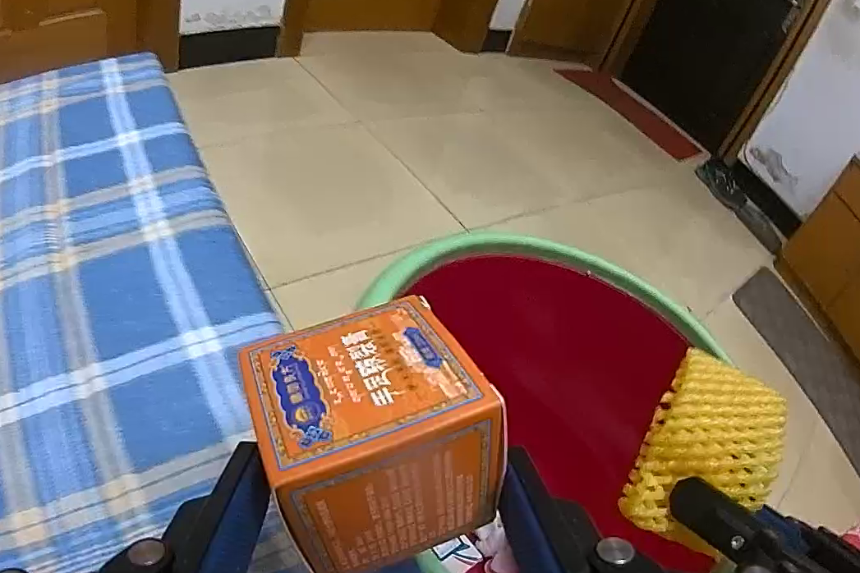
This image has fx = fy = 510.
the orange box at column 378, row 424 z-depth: 9.3 centimeters
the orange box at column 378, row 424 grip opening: 4.6 centimeters
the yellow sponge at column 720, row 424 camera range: 15.9 centimeters
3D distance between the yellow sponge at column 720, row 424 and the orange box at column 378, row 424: 14.5 centimeters
